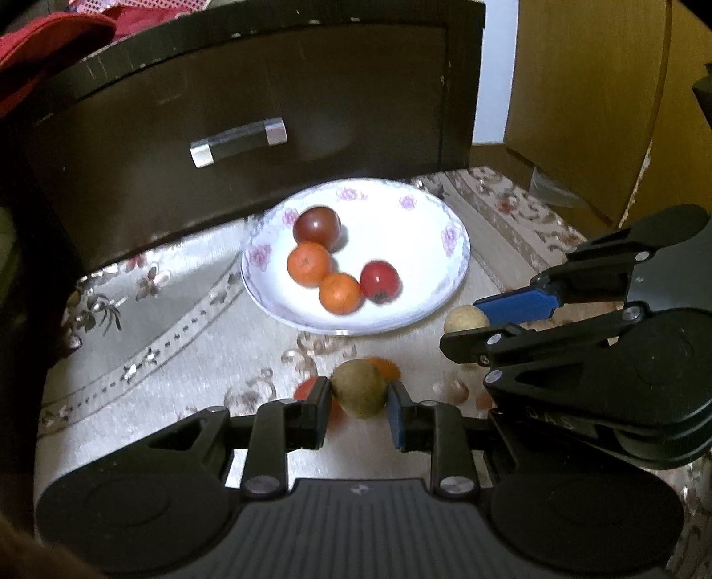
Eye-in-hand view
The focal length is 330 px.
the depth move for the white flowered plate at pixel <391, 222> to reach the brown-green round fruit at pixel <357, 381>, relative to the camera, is closer
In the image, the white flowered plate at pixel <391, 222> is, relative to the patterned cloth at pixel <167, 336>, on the right.
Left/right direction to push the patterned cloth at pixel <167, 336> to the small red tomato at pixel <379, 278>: right.
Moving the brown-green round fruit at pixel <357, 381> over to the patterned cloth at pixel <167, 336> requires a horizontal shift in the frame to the left.
